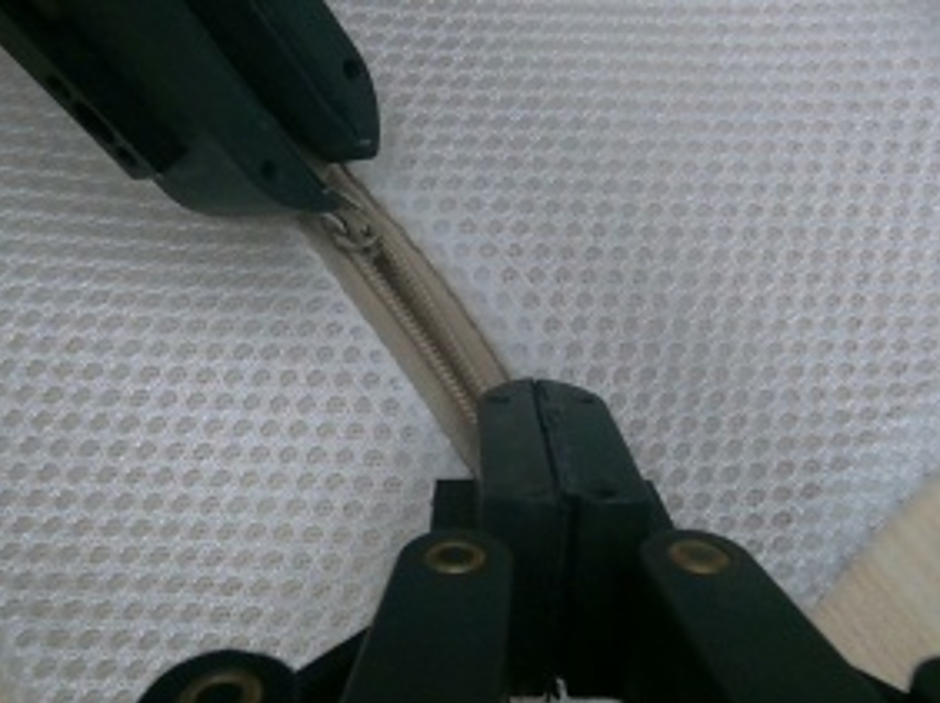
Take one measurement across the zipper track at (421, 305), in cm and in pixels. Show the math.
Real size ≈ 1.3 cm
Endpoints: (380, 334), (448, 286)
Apparent size = √((448 − 380)² + (334 − 286)²) = 83 px
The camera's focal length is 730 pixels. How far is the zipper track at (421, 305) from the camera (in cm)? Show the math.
Distance from the camera = focal length × real size ÷ apparent size = 730 × 1.3 ÷ 83 = 11.4 cm
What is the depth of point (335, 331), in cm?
11.9
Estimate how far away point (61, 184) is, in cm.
12.4
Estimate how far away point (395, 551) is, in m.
0.098
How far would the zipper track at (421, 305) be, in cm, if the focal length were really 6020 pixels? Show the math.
Distance from the camera = focal length × real size ÷ apparent size = 6020 × 1.3 ÷ 83 = 94.3 cm
